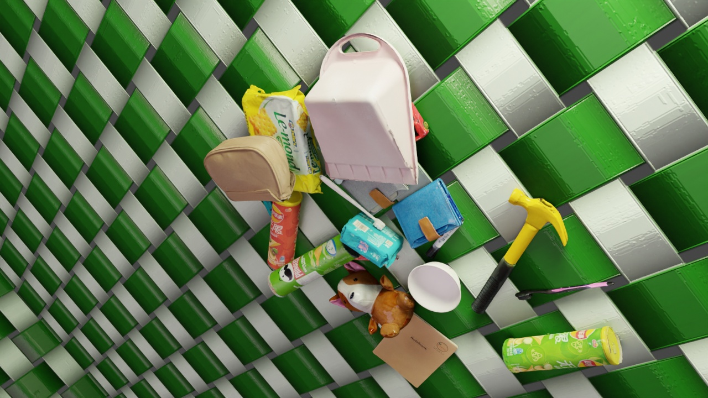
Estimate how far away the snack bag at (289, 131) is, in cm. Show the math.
Edges: (250, 86), (320, 192)
Actual size ≈ 28.2 cm
Size in pixels = sqrt((320 - 250)^2 + (192 - 86)^2) = 127 px
Focal length ≈ 510 px
Depth = focal length * actual size / size in pixels = 510 * 28.2 / 127 = 113.2 cm
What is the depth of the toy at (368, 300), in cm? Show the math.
Edges: (344, 265), (411, 318)
Actual size ≈ 19.9 cm
Size in pixels = sqrt((411 - 344)^2 + (318 - 265)^2) = 85 px
Depth = focal length * actual size / size in pixels = 510 * 19.9 / 85 = 119.4 cm
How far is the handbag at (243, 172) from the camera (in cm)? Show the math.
Edges: (205, 168), (290, 168)
Actual size ≈ 18.3 cm
Size in pixels = 290 - 205 = 85 px
Depth = focal length * actual size / size in pixels = 510 * 18.3 / 85 = 109.8 cm
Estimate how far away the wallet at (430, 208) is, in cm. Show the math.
Edges: (400, 227), (453, 199)
Actual size ≈ 12.1 cm
Size in pixels = sqrt((453 - 400)^2 + (227 - 199)^2) = 60 px
Depth = focal length * actual size / size in pixels = 510 * 12.1 / 60 = 102.8 cm
